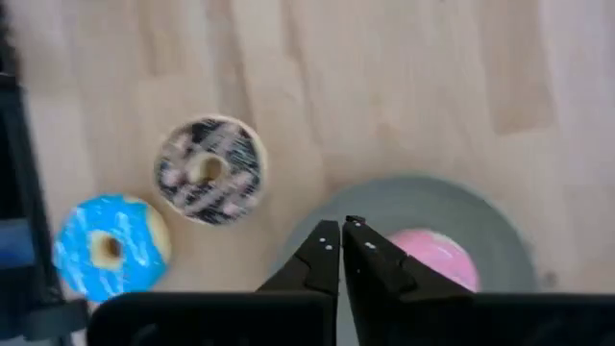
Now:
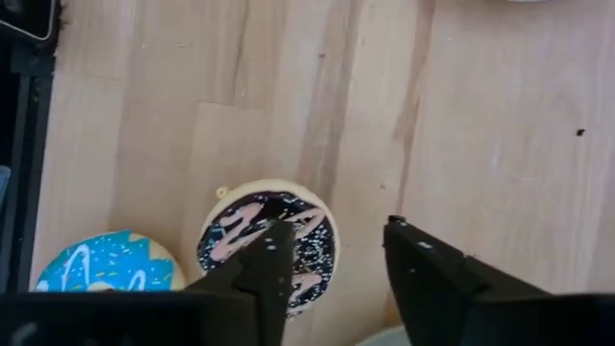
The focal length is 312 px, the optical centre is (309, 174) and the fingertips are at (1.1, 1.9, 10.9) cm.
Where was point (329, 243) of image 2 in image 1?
[250, 147]
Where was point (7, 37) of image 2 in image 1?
out of view
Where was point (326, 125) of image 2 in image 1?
[231, 65]
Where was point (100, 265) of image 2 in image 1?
[92, 216]
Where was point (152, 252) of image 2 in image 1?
[126, 199]
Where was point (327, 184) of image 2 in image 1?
[246, 109]
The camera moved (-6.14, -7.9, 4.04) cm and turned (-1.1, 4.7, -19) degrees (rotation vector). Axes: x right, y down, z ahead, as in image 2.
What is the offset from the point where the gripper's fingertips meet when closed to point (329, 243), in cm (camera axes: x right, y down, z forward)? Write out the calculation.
Same point in image 1: (250, 147)
Lens distortion: small
With the camera's turn undone = (250, 147) rotated by (1.1, -4.7, 19) degrees = (237, 118)
Shift in y = 118 - 243 = -125 px
Pixels from centre = 118 - 174 = -56 px
Depth = (focal length × move down - pixels from centre × move ahead) / shift = (312 × (-7.9) - (-56) × 4.04) / (-125) = (-2464.8 - (-226.24)) / (-125) = -2238.56 / (-125) = 17.9 cm
Right of the camera = (x - centre x) × depth / focal length = (329 - 309) × 17.9 / 312 = 1.1 cm
Down from the camera = (y - centre y) × depth / focal length = (243 - 174) × 17.9 / 312 = 4.0 cm
From the fingertips = (right, down, depth) - fingertips = (1.1, 4.0, 17.9) - (1.1, 1.9, 10.9) = (0.0, 2.1, 7.0) cm
Between the fingers? no
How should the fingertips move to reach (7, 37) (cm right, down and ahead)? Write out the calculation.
Same point in image 1: out of view, so can't triangulate
Depth by eye ≈ 17.8 cm
Right of the camera ≈ -17.4 cm
Down from the camera ≈ -7.9 cm
From the fingertips = (right, down, depth) - fingertips = (-17.4, -7.9, 17.8) - (1.1, 1.9, 10.9) = (-18.5, -9.8, 6.9) cm
Between the fingers? no
